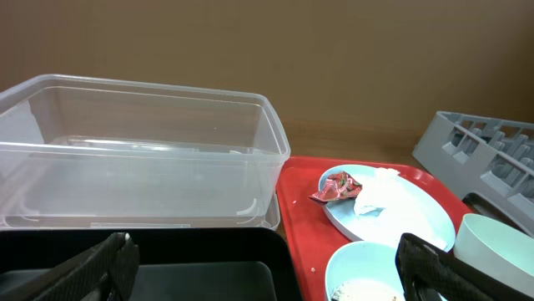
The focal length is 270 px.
For the TCP to reach the black tray @ column 203, row 263, what translation is needed in the TCP frame? No need to be exact. Use a full sentence.
Using the gripper's own axes, the move from the fingertips to the black tray @ column 203, row 263 is 6 centimetres left, 15 centimetres down and 12 centimetres forward.
Quick one: fingertip distance to the red serving tray @ column 315, row 238? No need to be exact. Use a full sentence.
The distance from the fingertips to the red serving tray @ column 315, row 238 is 25 centimetres.
